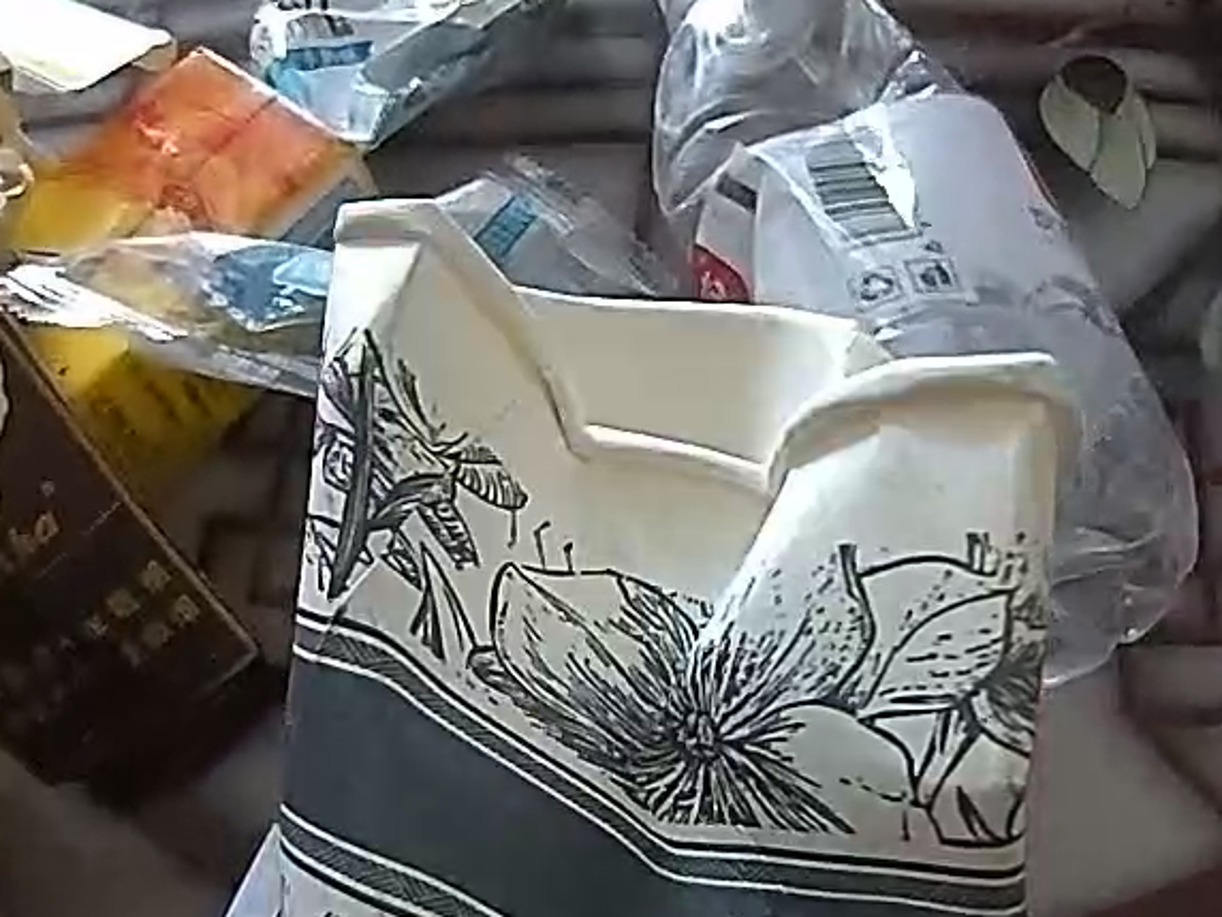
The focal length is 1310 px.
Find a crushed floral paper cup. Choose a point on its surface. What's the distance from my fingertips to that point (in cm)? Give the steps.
Where the fingertips would meet: at (628, 863), depth ~ 12.9 cm
Crushed floral paper cup: at (676, 791), depth ~ 8.7 cm
Forward = object depth - fingertip depth = 8.7 - 12.9 = -4.2 cm
Right of the fingertips ~ 0.3 cm
Down from the fingertips ~ -1.7 cm
Straight-line distance = sqrt(forward**2 + right**2 + down**2) = sqrt((-4.2)**2 + 0.3**2 + (-1.7)**2) = 4.5 cm
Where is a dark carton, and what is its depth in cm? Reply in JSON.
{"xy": [45, 578], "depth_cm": 19.6}
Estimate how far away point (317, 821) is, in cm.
8.8
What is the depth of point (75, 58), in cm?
25.4
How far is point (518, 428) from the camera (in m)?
0.091
